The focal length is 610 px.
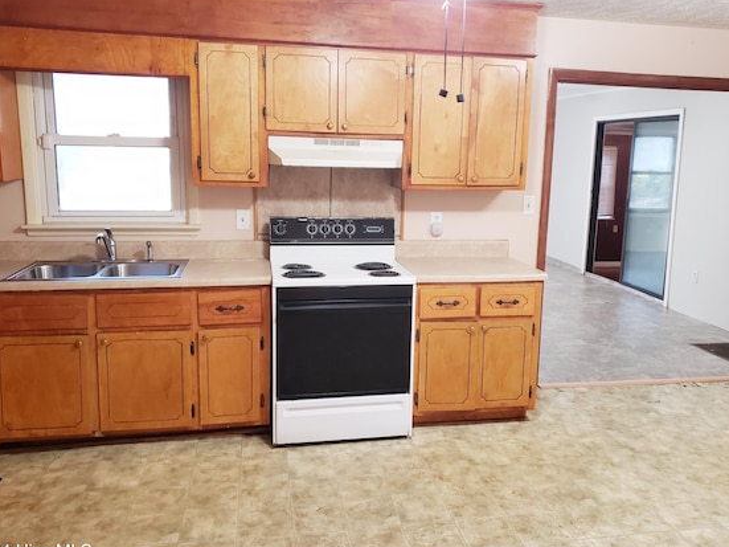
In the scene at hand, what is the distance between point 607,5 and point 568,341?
2.61 m

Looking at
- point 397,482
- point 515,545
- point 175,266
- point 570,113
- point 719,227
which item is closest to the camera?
point 515,545

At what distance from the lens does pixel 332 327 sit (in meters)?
3.00

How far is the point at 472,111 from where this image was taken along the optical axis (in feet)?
10.7

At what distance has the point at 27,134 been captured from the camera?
3238 mm

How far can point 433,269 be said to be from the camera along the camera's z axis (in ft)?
10.8

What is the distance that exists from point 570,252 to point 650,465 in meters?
5.36

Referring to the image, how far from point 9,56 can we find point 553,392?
3.48 m

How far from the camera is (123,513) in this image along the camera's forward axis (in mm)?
2501

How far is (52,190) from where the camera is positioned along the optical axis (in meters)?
3.35

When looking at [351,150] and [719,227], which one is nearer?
[351,150]

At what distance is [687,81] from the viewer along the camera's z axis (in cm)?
375

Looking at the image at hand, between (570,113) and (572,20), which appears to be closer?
(572,20)

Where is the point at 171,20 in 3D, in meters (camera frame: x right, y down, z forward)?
(-0.94, -1.23, 2.96)

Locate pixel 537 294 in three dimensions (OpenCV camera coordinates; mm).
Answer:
(933, 113, 3261)

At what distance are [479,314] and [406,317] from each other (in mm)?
414

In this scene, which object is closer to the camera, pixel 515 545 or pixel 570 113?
pixel 515 545

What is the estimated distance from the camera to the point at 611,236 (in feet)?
25.6

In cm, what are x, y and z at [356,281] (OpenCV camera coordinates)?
(-4, 4, 299)

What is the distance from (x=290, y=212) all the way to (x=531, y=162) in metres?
1.49

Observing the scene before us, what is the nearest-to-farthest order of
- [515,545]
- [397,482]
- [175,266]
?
[515,545] < [397,482] < [175,266]

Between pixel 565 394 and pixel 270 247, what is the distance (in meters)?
2.04

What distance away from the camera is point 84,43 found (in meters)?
2.92
